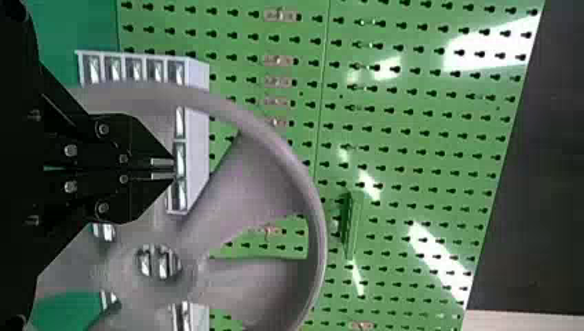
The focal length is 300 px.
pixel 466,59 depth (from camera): 71 cm
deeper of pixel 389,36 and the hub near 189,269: Pixel 389,36
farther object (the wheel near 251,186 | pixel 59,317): Pixel 59,317
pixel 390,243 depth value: 83 cm
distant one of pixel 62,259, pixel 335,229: Pixel 335,229
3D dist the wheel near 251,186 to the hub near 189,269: 9 cm
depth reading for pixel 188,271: 25 cm
